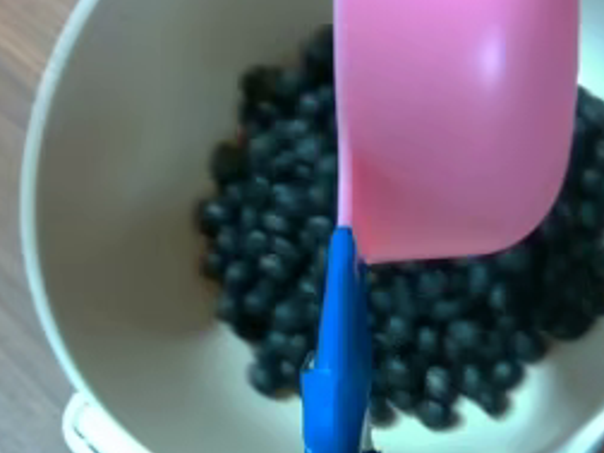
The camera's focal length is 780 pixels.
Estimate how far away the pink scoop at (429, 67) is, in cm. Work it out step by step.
Actual size ≈ 3.5 cm
Edge pixels: (336, 67), (576, 67)
Size in the image = 576 - 336 = 240 px
Distance from the camera = focal length × actual size / size in the image = 780 × 3.5 / 240 = 11.4 cm
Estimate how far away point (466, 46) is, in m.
0.104
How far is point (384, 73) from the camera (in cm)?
10.7
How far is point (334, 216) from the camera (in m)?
0.217
